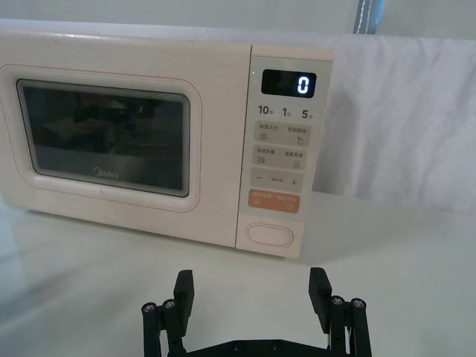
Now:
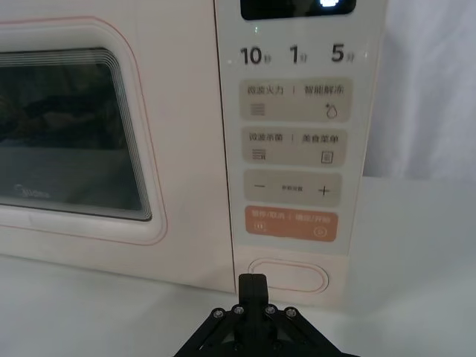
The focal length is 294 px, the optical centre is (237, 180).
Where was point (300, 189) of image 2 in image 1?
[281, 181]
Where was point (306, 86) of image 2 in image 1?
[289, 127]
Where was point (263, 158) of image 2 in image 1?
[263, 162]
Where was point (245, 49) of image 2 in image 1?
[260, 106]
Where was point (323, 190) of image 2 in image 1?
[293, 182]
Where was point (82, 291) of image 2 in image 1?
[130, 244]
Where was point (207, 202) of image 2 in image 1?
[227, 186]
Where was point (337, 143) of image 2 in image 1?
[302, 157]
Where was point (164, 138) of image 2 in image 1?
[208, 146]
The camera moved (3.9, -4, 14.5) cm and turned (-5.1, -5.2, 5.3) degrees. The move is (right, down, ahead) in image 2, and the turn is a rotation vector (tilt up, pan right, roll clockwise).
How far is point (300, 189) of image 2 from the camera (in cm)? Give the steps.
In image 1: (281, 181)
Lens distortion: small
Without the rotation = (281, 181) rotated by (5.1, 5.2, -5.3) degrees = (308, 149)
Disparity in y = 149 - 189 = -40 px
Pixels from centre = 149 - 180 = -31 px
Depth = (focal length × move down - pixels from centre × move ahead) / disparity = (294 × (-4) - (-31) × 14.5) / (-40) = (-1176 - (-449.5)) / (-40) = -726.5 / (-40) = 18.2 cm
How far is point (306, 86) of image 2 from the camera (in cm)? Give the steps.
In image 1: (289, 127)
Lens distortion: small
Without the rotation = (289, 127) rotated by (5.1, 5.2, -5.3) degrees = (312, 92)
Disparity in x = 312 - 306 = 6 px, too small to triangulate
Estimated depth ≈ 15.1 cm
